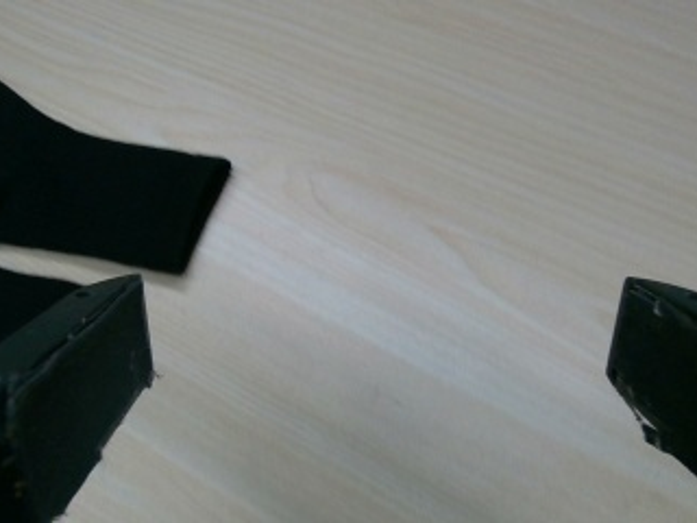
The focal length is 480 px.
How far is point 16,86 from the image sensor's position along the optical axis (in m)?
0.279

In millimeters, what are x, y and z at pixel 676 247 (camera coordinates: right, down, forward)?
(170, -7, 248)

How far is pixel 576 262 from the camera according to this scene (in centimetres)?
23.9

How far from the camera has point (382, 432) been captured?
19.2 centimetres

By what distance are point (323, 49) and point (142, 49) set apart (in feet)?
0.383

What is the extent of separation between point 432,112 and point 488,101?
0.038 metres

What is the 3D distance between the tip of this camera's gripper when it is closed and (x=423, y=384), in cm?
10.5

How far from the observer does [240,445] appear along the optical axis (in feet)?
0.610

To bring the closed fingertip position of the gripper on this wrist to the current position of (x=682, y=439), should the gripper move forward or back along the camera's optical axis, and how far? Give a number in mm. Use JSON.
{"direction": "back", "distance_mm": 38}

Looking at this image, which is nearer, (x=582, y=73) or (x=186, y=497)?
(x=186, y=497)

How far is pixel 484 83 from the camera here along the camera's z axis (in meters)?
0.302

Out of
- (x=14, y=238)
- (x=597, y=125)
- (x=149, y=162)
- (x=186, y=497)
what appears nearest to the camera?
(x=186, y=497)

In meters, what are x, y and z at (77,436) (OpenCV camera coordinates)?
(-0.038, 0.025, 0.065)

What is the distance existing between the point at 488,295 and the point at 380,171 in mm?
89

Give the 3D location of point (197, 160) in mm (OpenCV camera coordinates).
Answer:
(-82, -55, 253)

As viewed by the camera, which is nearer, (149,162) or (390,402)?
(390,402)

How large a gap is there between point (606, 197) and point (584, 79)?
0.097m

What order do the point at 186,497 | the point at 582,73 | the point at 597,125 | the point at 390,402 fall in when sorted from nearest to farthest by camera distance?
the point at 186,497
the point at 390,402
the point at 597,125
the point at 582,73

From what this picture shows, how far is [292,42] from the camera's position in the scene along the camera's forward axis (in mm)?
312

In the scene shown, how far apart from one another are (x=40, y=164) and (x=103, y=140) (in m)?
0.034

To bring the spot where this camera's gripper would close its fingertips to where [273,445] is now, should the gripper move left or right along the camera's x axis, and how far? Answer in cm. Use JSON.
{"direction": "left", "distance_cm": 3.6}

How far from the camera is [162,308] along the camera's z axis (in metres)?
0.212

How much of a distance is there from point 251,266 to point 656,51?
316 millimetres

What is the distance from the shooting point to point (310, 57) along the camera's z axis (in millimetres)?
305

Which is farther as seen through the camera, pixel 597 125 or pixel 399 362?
pixel 597 125

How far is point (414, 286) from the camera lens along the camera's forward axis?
0.226 m

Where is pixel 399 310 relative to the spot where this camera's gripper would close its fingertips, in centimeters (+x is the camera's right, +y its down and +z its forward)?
(1.7, 1.6, 10.7)
